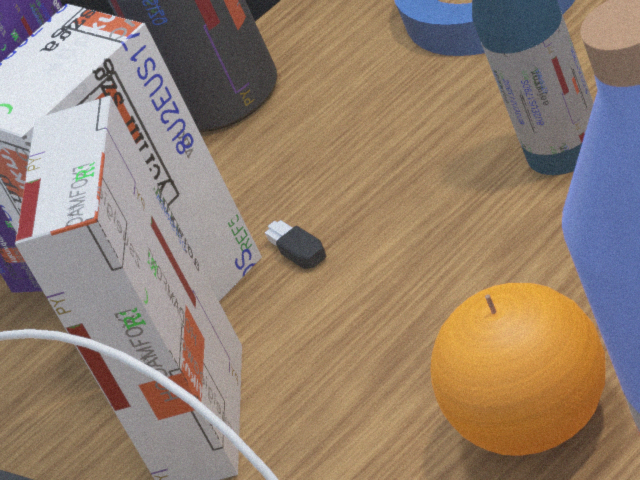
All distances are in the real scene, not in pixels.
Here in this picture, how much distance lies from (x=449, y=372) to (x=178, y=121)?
236 mm

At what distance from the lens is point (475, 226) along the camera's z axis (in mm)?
1171

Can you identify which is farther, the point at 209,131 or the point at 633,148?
the point at 209,131

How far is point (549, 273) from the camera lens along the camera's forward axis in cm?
112.2

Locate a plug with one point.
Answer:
[296, 244]

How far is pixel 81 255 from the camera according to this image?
999mm

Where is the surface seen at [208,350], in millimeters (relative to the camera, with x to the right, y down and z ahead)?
(-56, 56, 1101)

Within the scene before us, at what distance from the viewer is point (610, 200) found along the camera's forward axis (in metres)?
0.741

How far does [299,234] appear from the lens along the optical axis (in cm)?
120.2

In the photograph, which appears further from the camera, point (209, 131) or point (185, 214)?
point (209, 131)

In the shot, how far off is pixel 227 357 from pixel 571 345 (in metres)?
0.217

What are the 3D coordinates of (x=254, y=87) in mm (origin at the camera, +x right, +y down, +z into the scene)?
(-40, -92, 1317)

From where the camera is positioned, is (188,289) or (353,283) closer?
(188,289)

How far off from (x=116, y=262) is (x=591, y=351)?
222 mm

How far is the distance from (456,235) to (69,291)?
0.817ft

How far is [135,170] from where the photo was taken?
41.96 inches

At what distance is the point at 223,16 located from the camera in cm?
128.6

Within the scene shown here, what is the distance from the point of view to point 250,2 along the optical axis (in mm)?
3107
